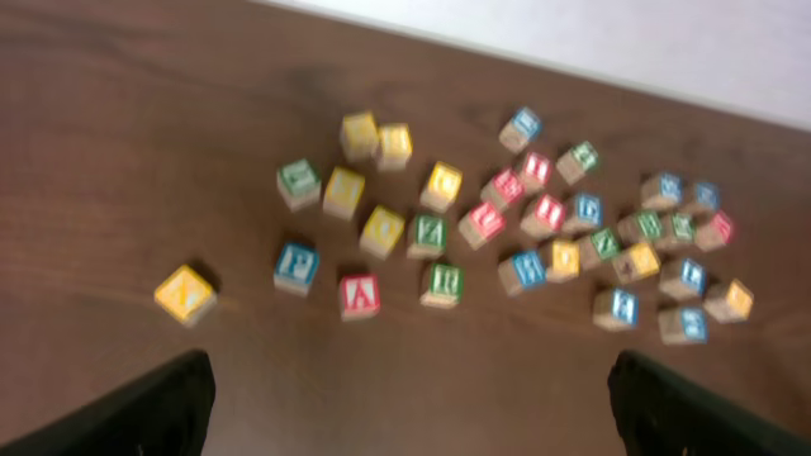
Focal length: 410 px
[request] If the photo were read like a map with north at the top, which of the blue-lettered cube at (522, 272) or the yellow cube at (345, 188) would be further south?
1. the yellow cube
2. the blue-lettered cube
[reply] 2
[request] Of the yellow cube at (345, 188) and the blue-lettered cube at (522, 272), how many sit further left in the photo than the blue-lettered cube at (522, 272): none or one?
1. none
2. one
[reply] 2
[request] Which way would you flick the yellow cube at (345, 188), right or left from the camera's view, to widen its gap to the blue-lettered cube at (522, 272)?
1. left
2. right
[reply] 1
